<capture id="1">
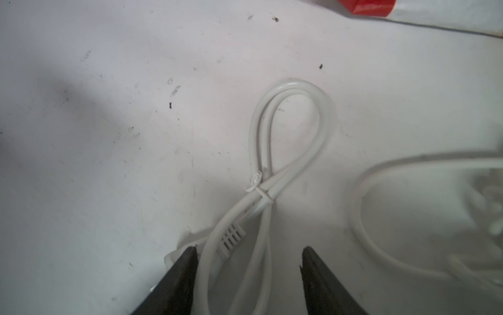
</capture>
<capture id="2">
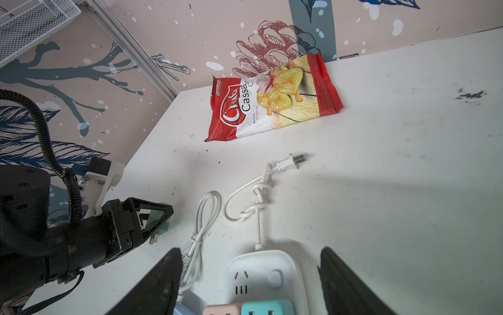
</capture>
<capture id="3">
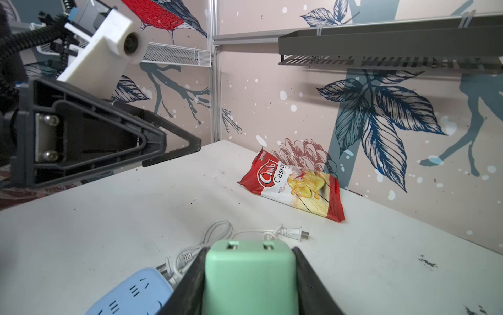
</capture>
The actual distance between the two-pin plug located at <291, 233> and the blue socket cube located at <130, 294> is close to 29.1 cm.
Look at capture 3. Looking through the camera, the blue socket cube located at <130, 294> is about 25.2 cm away.
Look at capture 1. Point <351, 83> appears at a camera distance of 13.4 cm.
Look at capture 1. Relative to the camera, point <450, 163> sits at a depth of 11.4 cm.
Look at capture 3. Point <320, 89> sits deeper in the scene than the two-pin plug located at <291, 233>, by 19.8 cm.
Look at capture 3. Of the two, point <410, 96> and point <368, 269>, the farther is point <410, 96>.
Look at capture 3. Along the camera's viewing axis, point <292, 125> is 67.0 cm out.
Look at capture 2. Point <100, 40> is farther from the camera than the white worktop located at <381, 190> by 33.3 cm.
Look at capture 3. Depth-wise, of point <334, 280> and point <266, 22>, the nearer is point <334, 280>.
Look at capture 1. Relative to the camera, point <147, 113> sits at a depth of 13.5 cm.
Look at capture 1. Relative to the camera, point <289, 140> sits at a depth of 12.4 cm.
